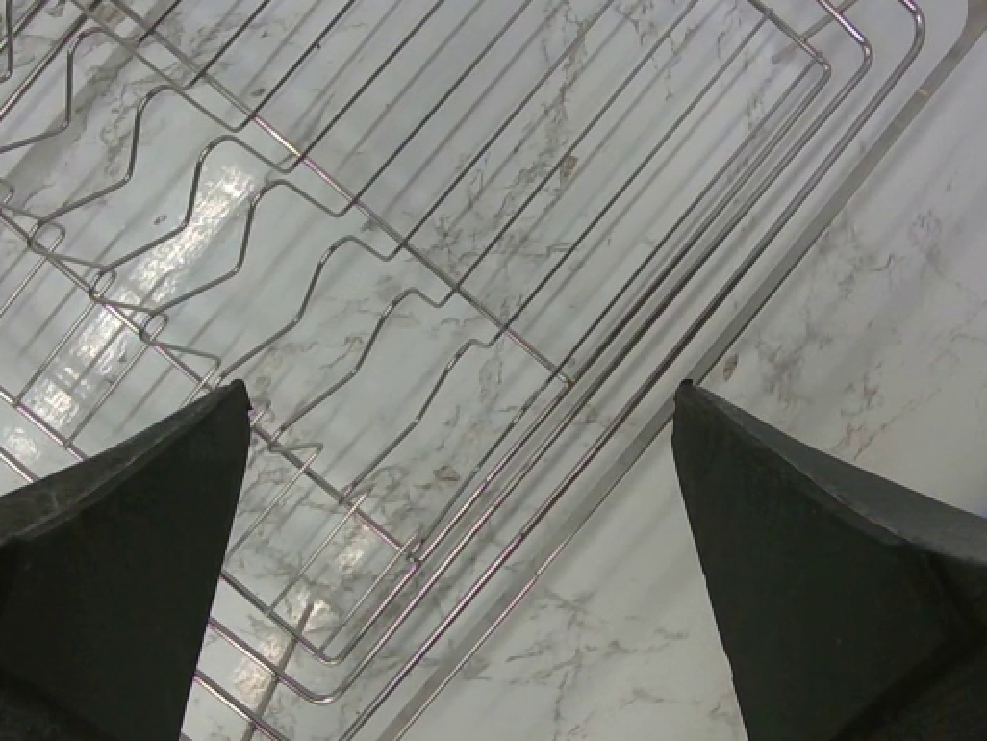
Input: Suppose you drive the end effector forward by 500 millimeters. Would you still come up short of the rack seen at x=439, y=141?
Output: no
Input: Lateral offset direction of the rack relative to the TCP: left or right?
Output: left
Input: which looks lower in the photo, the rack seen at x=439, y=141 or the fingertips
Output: the fingertips
